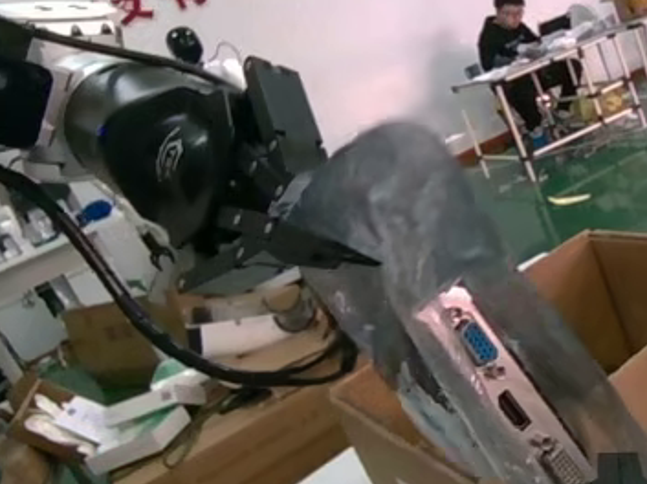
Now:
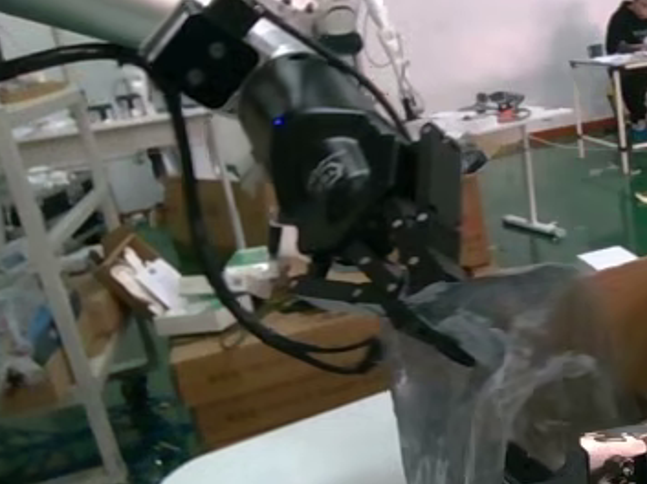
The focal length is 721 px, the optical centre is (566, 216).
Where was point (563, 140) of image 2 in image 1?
[465, 165]
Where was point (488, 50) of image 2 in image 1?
[368, 97]
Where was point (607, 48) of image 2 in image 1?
[483, 66]
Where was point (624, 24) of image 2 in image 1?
[494, 39]
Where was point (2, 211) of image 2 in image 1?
out of view
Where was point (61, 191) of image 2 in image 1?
out of view
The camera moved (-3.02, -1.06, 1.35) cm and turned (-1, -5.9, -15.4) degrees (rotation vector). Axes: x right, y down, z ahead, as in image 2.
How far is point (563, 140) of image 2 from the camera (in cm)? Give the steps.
Match in image 1: (465, 165)
Lens distortion: small
Without the rotation = (465, 165) rotated by (1, 5.9, 15.4) degrees = (558, 138)
Parallax in x = 558 - 563 = -5 px, too small to triangulate
Estimated depth ≈ 554.6 cm
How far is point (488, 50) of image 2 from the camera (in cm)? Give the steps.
Match in image 1: (368, 97)
Lens distortion: small
Without the rotation = (368, 97) rotated by (1, 5.9, 15.4) degrees = (484, 49)
Parallax in x = 484 - 488 = -4 px, too small to triangulate
Estimated depth ≈ 504.3 cm
